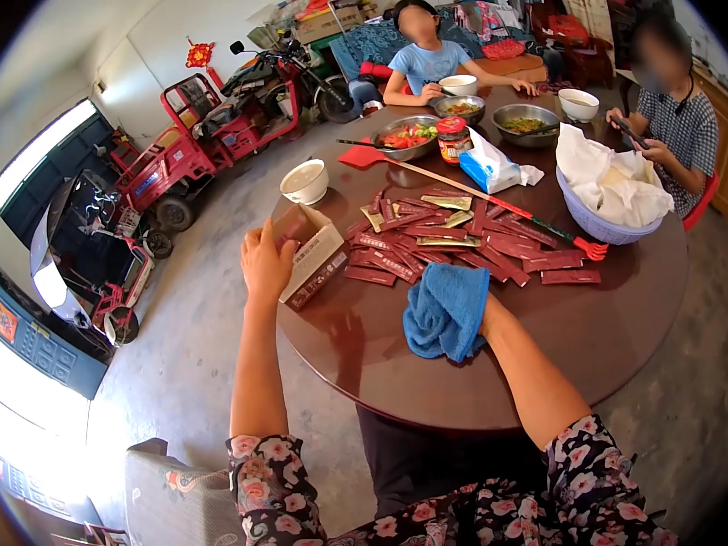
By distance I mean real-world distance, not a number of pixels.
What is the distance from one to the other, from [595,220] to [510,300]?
20.5 centimetres

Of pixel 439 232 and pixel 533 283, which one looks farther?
pixel 439 232

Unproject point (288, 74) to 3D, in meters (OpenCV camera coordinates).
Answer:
(-0.751, -1.967, 2.168)

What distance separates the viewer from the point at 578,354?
336mm

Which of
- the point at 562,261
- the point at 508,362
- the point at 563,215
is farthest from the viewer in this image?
the point at 563,215

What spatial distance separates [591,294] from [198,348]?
1.991 metres

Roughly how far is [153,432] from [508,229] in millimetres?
2684

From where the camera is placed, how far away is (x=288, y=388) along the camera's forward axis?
1.165 metres

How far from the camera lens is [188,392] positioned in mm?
1440

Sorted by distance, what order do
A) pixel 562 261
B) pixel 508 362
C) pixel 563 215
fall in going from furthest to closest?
pixel 563 215 → pixel 562 261 → pixel 508 362

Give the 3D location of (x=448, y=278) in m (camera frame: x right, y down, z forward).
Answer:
(0.116, 0.007, 0.367)

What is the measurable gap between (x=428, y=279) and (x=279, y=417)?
27.3 centimetres

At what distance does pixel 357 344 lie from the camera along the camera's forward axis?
0.617m

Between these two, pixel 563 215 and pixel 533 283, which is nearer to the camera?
pixel 533 283

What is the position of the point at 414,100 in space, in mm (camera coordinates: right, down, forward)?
(187, -645, 881)

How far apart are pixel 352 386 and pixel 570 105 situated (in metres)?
0.981

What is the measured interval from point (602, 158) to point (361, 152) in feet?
2.200

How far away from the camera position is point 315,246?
50.2cm

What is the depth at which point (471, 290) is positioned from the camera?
34.6 centimetres

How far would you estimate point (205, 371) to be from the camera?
144.9 cm

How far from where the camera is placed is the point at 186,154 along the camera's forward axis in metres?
2.200

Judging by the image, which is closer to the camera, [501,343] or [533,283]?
[501,343]

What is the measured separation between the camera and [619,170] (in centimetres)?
29.6
